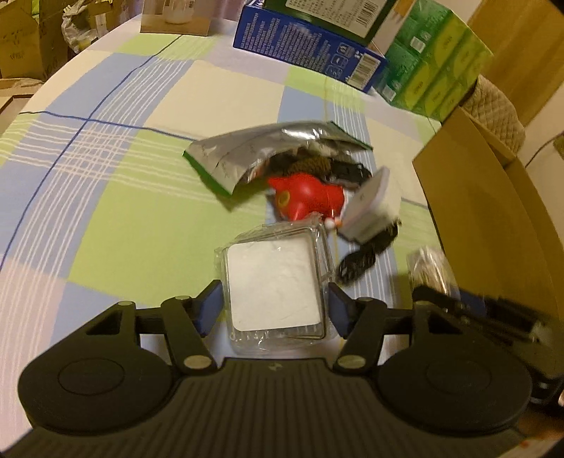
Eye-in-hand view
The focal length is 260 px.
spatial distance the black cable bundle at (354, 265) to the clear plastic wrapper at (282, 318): 10.8 centimeters
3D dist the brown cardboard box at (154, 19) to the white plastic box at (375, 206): 48.9 centimeters
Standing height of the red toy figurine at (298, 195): 4.0 centimeters
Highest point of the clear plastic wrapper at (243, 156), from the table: 5.1 centimeters
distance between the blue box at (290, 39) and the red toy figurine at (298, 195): 34.9 centimeters
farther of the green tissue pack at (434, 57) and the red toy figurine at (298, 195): the green tissue pack
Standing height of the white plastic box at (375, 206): 6.3 centimeters
